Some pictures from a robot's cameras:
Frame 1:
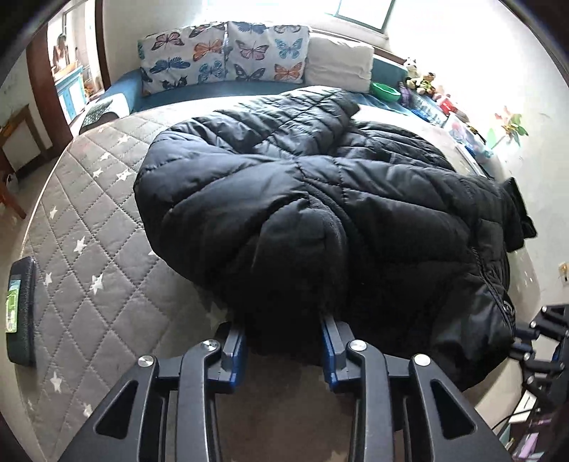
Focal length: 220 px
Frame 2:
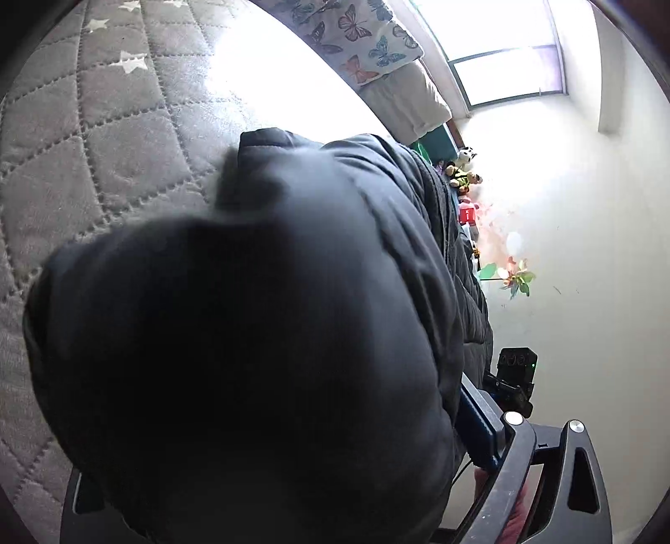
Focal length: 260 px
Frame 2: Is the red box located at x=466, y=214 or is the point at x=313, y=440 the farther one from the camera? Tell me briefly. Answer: The red box located at x=466, y=214, it's more distant.
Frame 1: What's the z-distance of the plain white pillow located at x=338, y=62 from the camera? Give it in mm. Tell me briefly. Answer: 1386 millimetres or so.
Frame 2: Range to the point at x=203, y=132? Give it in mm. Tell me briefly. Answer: 137 millimetres or so.
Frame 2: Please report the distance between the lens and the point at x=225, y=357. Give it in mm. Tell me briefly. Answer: The depth is 76 millimetres.
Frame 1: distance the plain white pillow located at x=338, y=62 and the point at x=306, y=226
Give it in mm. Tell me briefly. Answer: Somewhere around 2120 millimetres.
